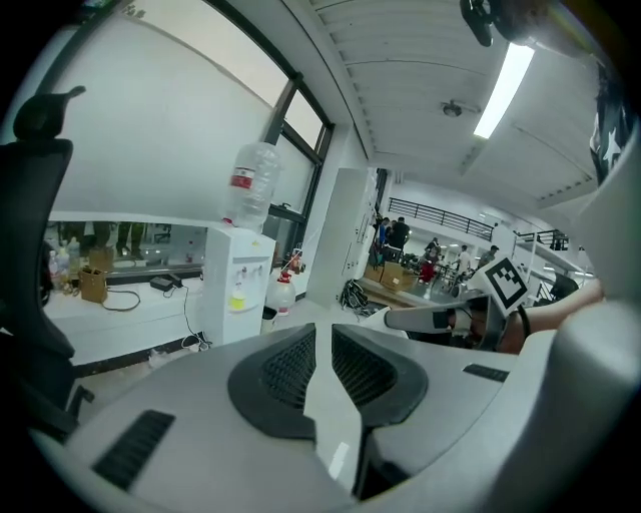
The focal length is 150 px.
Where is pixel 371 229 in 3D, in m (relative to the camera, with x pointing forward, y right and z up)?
(2.712, 0.911, 0.457)

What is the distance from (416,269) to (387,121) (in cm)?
427.1

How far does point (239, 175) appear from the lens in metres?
0.664

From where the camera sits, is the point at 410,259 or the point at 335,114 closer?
the point at 335,114

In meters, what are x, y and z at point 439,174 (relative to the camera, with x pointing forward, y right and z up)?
(2.399, 2.372, 1.617)

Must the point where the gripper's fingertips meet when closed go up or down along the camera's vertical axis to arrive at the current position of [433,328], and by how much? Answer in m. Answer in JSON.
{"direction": "down", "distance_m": 0.037}

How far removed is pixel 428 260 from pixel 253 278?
5295mm

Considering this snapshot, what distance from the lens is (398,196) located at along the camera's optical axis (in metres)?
6.291

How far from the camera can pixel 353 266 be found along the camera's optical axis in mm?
2257

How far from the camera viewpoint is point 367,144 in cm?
250.0

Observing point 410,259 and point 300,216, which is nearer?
point 300,216

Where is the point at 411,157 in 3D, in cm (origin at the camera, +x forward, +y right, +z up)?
(260.1, 188.2, 204.7)

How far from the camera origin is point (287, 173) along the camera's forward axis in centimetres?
162.4

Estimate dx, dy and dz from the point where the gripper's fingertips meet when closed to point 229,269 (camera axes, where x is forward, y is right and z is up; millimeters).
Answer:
(556, -455, -17)

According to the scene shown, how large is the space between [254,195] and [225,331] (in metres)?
0.769

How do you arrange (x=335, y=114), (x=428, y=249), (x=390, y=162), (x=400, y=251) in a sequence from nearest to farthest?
(x=335, y=114) → (x=390, y=162) → (x=400, y=251) → (x=428, y=249)

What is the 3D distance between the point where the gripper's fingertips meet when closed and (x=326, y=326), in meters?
1.692

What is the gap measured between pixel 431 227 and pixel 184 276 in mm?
7622

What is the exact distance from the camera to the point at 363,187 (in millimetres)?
1789

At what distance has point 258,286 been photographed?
90.1cm

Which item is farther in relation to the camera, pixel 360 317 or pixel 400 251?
pixel 400 251

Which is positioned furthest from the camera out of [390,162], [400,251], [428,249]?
[428,249]

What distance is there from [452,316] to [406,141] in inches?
128.50

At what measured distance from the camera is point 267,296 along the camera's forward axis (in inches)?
51.03

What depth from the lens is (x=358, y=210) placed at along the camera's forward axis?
5.974 feet

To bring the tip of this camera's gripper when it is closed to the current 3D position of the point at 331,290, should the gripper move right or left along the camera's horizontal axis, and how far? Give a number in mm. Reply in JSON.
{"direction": "right", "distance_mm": 112}

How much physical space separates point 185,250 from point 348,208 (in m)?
1.829
